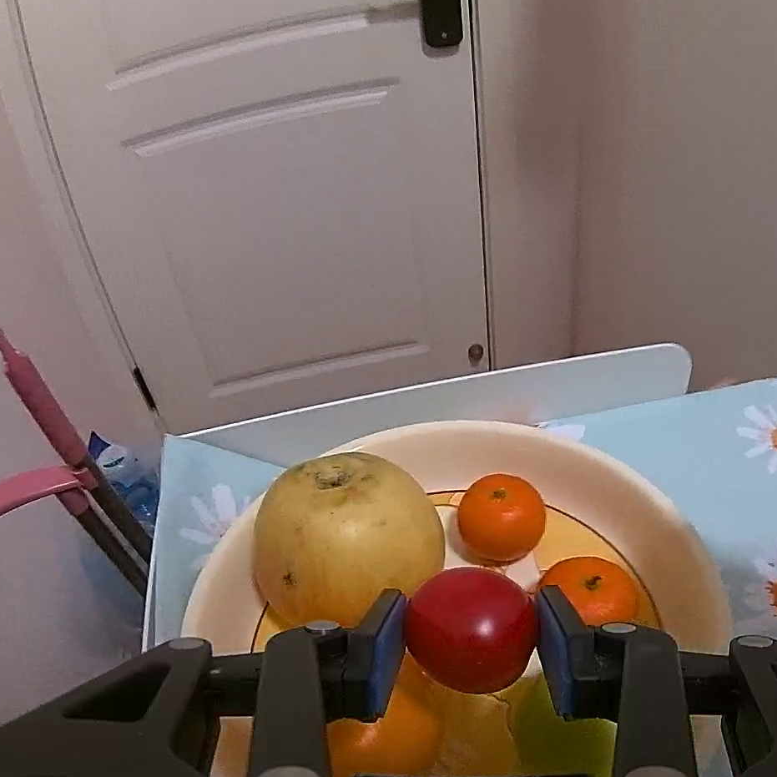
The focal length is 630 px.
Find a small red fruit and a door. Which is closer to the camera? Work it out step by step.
Small red fruit: pixel (471, 629), depth ≈ 13.3 cm
Door: pixel (281, 135), depth ≈ 93.1 cm
Compare the depths: 13.3 < 93.1
Closer to the camera: small red fruit
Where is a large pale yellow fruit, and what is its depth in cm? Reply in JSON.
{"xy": [348, 540], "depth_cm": 20.4}
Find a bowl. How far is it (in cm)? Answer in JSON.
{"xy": [682, 544], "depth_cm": 23.2}
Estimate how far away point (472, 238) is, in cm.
116.7
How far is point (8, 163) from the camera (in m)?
0.74
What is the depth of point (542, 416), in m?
0.32
